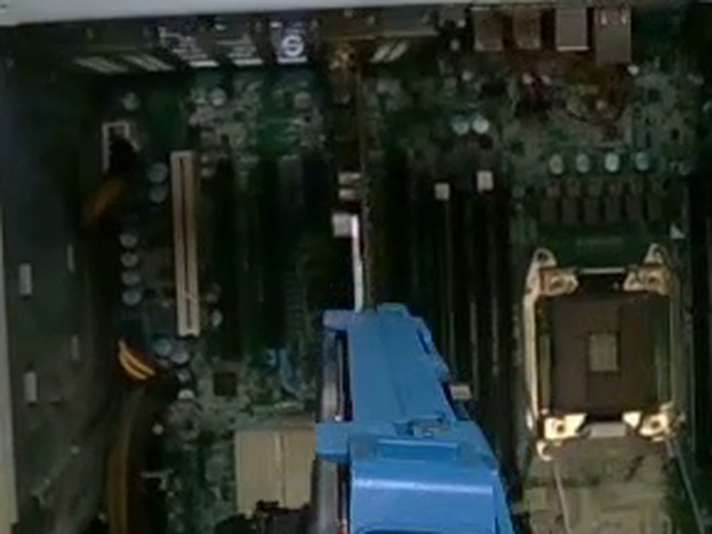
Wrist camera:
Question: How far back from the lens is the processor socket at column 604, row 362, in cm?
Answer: about 48.2 cm

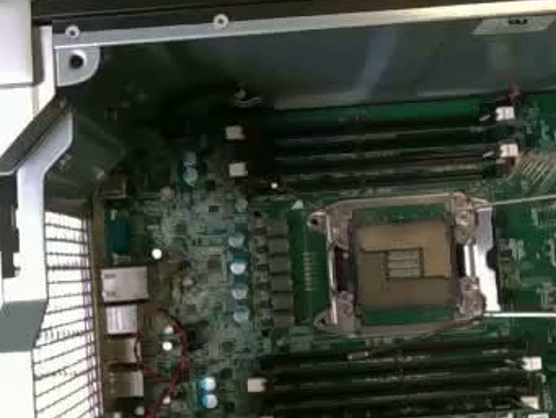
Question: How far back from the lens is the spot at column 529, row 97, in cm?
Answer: about 36.8 cm

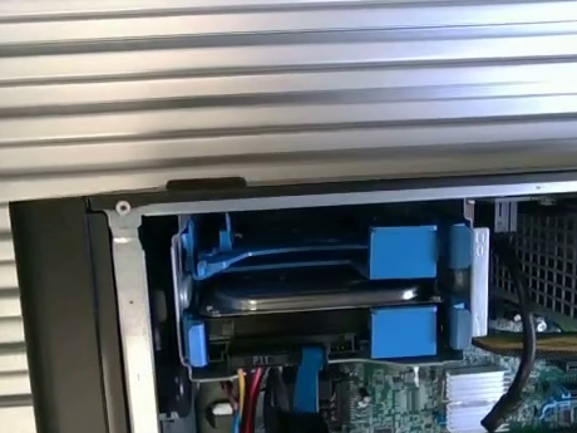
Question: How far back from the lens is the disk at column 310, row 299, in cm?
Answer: about 20.1 cm

